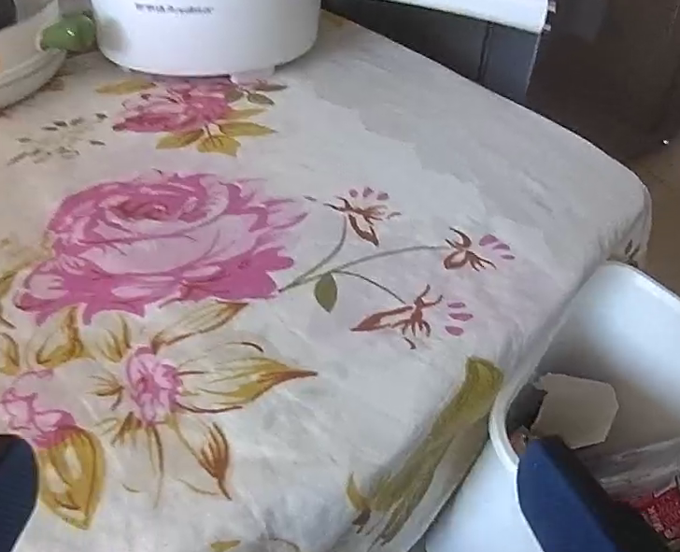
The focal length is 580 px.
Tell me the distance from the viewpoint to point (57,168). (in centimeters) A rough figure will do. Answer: About 37 centimeters
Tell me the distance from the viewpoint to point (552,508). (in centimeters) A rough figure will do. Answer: About 10 centimeters
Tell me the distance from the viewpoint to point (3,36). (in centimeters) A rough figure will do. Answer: About 38 centimeters
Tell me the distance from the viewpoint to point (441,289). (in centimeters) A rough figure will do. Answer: About 32 centimeters
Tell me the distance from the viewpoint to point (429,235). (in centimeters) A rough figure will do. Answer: About 35 centimeters
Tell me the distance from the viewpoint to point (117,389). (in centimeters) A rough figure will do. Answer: About 26 centimeters
